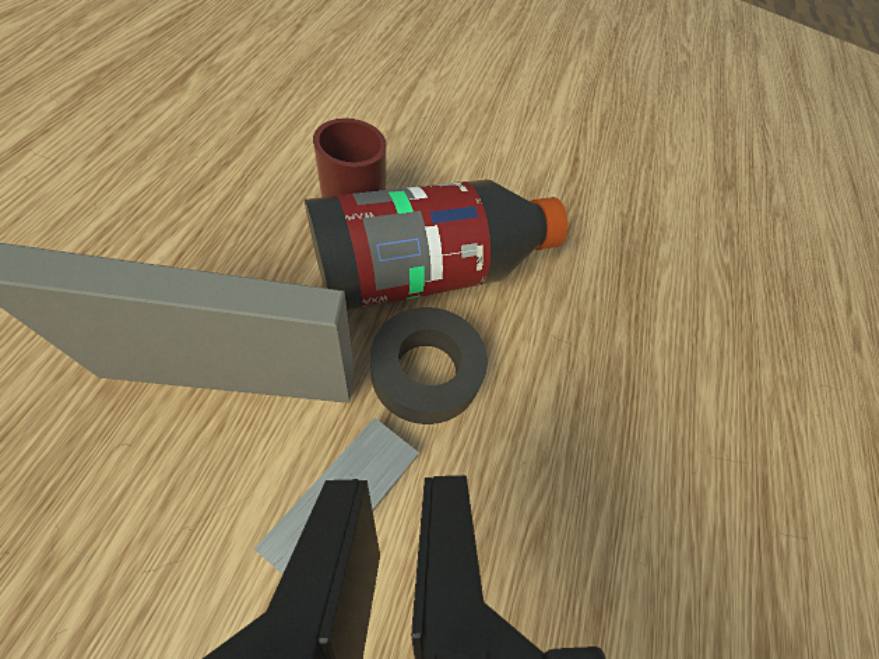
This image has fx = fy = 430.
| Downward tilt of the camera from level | 59 degrees |
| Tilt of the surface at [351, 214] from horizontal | 1 degree |
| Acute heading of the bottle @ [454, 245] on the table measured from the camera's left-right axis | 18 degrees |
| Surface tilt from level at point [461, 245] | 47 degrees |
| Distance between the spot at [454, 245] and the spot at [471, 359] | 5.9cm |
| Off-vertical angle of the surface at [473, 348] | 90 degrees |
